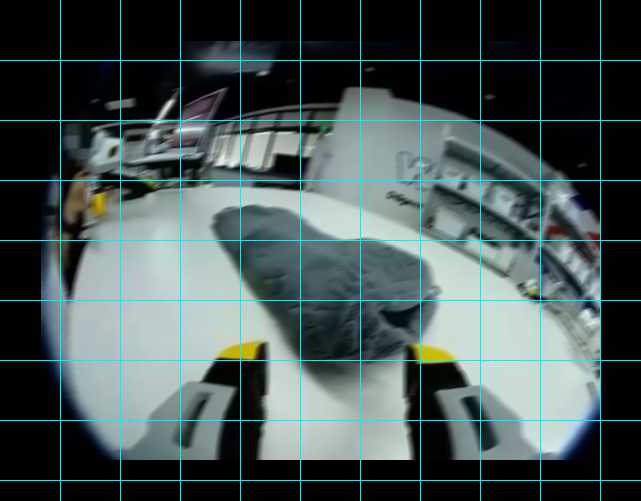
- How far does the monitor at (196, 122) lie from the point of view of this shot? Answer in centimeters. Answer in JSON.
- {"estimate_cm": 44.9}
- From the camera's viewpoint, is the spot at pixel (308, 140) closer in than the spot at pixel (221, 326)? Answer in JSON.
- {"estimate": false}
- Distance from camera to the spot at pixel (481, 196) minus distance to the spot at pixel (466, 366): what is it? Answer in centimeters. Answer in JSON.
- {"estimate_cm": 137.8}
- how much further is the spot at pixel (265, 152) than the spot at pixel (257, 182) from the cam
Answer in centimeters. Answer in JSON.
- {"estimate_cm": 213.5}
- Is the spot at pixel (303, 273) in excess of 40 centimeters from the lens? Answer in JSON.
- {"estimate": false}
